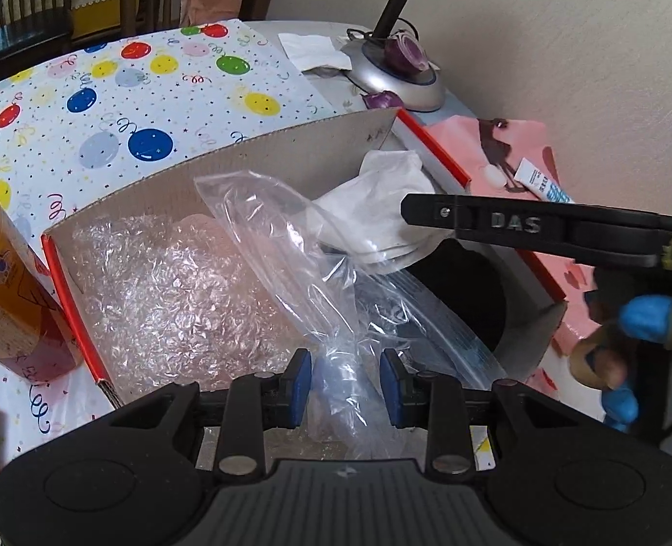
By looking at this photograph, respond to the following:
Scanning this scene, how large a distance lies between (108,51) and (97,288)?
1.406ft

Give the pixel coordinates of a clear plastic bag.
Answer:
(271,234)

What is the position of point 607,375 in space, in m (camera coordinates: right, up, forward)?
(0.117, -0.045, 0.121)

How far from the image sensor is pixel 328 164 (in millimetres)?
289

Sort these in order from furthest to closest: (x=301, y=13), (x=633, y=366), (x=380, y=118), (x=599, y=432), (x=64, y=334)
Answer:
(x=301, y=13)
(x=380, y=118)
(x=64, y=334)
(x=633, y=366)
(x=599, y=432)

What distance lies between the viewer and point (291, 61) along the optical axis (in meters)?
0.439

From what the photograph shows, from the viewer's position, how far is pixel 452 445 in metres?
0.065

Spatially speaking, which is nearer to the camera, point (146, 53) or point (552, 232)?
point (552, 232)

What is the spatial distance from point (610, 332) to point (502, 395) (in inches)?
3.62

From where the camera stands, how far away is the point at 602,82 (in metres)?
0.384

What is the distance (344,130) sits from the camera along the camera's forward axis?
0.865ft

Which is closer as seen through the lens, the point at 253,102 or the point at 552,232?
the point at 552,232

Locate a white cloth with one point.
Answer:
(378,205)

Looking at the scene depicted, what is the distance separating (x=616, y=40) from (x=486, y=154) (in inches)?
11.69

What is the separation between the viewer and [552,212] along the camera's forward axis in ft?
0.395

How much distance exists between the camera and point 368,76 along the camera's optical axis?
0.452 m

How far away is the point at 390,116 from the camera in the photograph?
281 mm

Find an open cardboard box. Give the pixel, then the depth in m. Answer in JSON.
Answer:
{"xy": [276, 156], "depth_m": 0.237}

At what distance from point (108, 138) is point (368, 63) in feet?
1.165

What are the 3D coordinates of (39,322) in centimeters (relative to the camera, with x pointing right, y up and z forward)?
(-16.1, -2.7, 14.7)
